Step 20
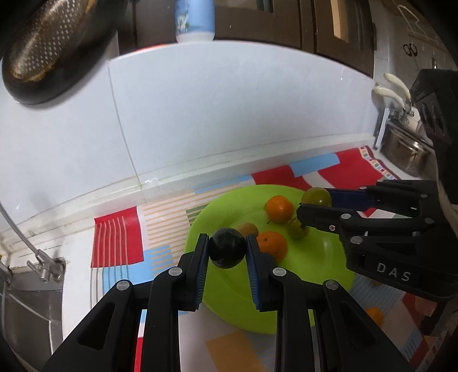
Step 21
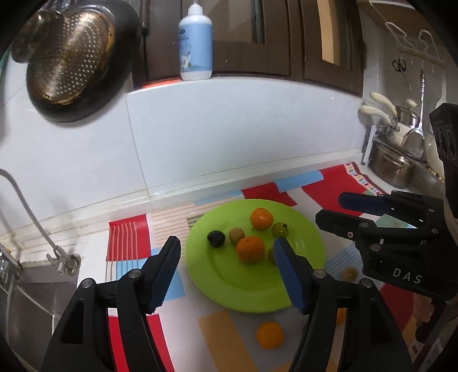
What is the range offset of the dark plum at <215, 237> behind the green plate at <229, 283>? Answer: About 4.7 centimetres.
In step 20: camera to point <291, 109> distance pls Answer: About 28.3 centimetres.
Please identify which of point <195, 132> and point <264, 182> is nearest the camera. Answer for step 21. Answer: Point <195, 132>.
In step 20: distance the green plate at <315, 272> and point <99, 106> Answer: About 34.7 centimetres.
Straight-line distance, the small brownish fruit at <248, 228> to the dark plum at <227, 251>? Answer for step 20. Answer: About 11.0 centimetres.
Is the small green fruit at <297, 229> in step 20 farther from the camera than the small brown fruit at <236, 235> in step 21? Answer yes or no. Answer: No.
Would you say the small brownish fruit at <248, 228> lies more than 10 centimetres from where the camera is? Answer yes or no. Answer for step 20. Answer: Yes.
